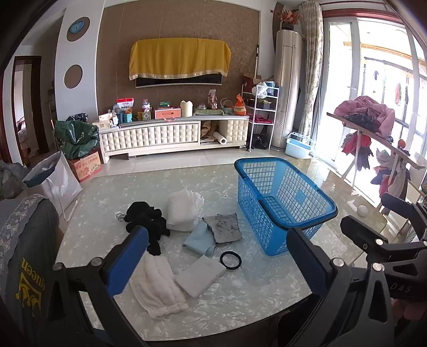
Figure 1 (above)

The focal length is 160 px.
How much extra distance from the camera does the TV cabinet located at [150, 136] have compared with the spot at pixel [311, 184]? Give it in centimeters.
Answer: 119cm
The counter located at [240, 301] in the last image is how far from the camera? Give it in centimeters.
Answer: 24cm
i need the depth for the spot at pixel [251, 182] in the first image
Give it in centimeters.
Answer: 36cm
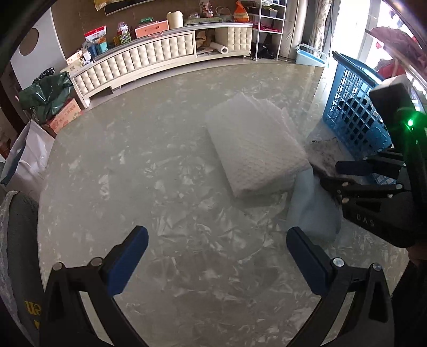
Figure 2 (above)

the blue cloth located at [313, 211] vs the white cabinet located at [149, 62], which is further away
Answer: the white cabinet
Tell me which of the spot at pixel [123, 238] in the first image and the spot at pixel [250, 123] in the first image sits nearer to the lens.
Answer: the spot at pixel [123, 238] in the first image
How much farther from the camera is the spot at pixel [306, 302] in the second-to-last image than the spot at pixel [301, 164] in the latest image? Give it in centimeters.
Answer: 8cm
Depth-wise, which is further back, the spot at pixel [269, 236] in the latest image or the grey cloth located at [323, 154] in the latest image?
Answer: the grey cloth located at [323, 154] in the latest image
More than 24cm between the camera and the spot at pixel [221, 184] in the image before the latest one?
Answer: yep
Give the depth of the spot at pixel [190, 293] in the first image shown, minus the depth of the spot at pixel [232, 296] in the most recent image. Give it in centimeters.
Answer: 13cm
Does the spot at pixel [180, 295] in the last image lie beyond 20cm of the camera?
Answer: nope
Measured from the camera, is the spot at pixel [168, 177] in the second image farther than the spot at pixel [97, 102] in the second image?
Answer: nope
